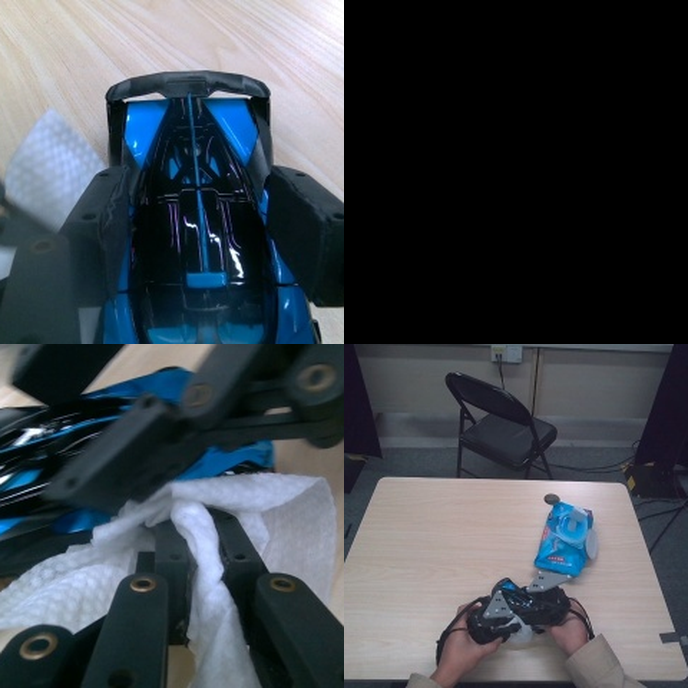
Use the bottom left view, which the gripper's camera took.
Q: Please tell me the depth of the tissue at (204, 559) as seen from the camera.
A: 77 mm
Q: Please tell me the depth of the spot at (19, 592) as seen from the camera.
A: 84 mm
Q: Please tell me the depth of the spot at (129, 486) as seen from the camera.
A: 79 mm
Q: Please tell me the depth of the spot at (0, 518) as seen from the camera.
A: 91 mm
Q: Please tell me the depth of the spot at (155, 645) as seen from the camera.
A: 51 mm
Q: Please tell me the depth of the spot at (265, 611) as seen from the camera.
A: 62 mm
